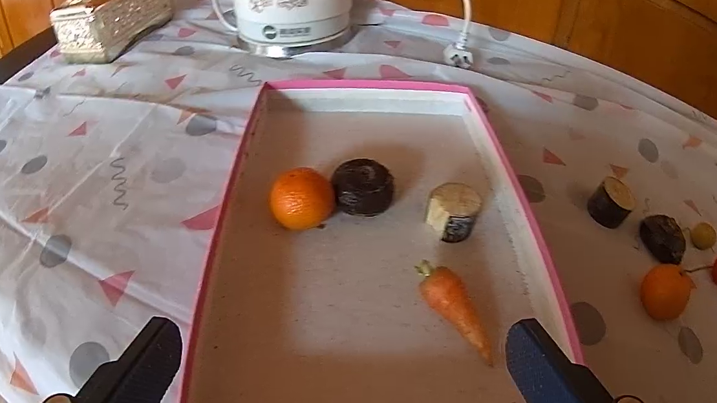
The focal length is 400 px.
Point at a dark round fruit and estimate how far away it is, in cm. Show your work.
Position in the image: (364, 186)
Endpoints: (332, 187), (394, 187)
Size in pixels = 394 - 332 = 62 px
True size ~ 3.9 cm
Distance from the camera = focal length * true size / size in pixels = 400 * 3.9 / 62 = 25.2 cm
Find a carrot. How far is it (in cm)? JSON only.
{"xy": [454, 309], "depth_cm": 19.7}
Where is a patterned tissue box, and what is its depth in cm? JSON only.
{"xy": [112, 20], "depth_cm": 44.1}
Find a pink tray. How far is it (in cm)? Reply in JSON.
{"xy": [227, 219], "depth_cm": 23.1}
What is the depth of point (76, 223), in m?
0.251
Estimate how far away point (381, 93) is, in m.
0.343
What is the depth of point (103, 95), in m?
0.392
